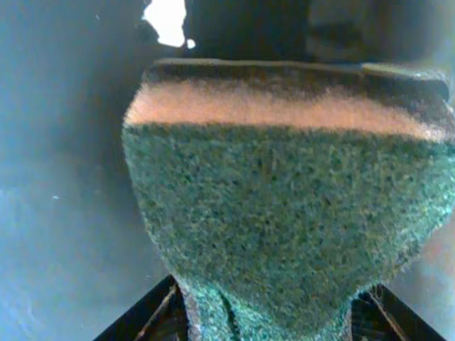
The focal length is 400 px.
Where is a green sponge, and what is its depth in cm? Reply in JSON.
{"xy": [301, 161], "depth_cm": 5.9}
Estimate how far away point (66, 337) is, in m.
0.114
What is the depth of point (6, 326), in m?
0.111
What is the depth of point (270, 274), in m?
0.069
